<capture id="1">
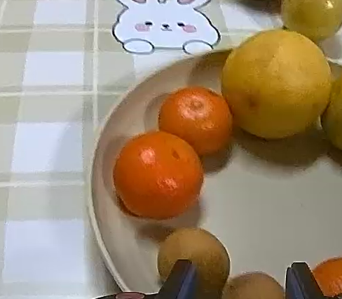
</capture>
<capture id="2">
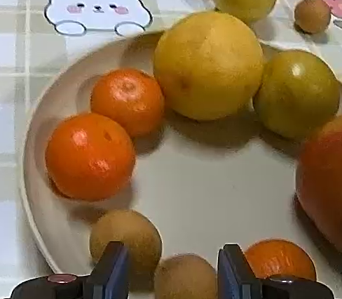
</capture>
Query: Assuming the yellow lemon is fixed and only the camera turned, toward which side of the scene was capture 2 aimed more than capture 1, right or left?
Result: Right
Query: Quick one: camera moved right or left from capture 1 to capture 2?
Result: Right
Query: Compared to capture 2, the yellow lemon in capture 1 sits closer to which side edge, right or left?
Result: Right
